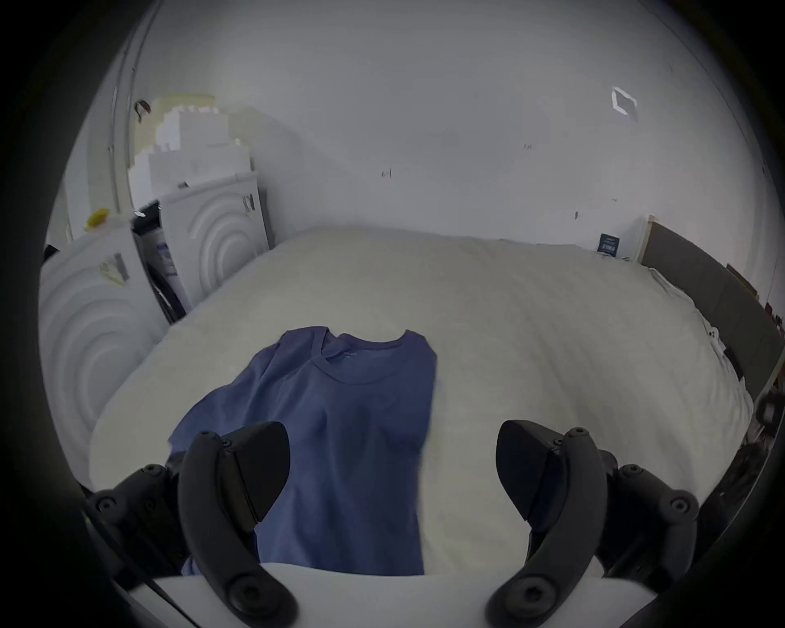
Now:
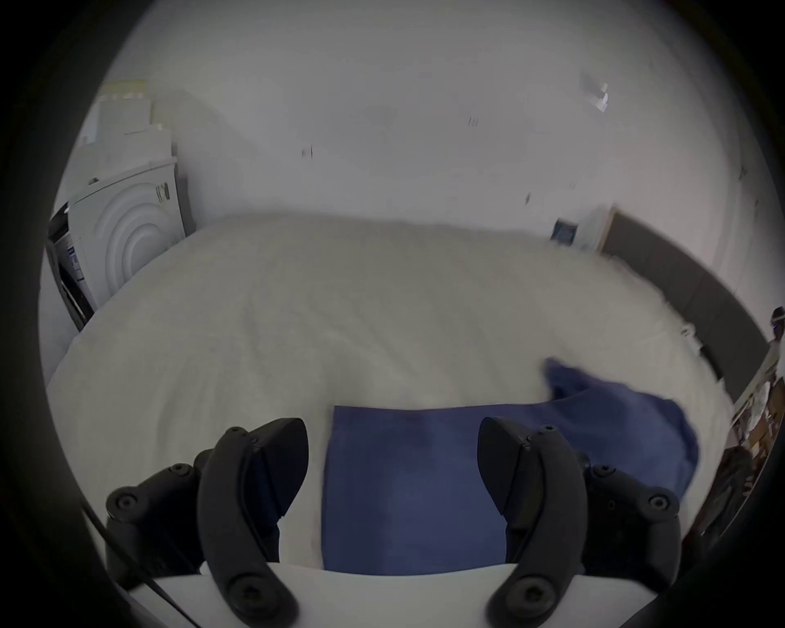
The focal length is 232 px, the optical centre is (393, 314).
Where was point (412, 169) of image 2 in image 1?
[478, 192]
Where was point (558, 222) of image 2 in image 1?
[603, 236]
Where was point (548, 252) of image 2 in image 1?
[595, 264]
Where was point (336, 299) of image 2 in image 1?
[453, 300]
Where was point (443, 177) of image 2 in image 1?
[504, 198]
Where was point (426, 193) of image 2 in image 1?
[490, 213]
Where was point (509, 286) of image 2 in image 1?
[568, 293]
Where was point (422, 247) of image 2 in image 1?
[498, 262]
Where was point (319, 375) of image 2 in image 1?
[462, 349]
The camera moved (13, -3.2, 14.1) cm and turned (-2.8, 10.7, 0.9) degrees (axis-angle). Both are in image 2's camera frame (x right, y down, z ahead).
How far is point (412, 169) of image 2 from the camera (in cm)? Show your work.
Match in image 1: (478, 192)
Lens distortion: too large to triangulate
Estimated depth ≈ 80.8 cm
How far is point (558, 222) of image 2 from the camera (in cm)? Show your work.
Match in image 1: (603, 236)
Lens distortion: too large to triangulate
Estimated depth ≈ 95.5 cm
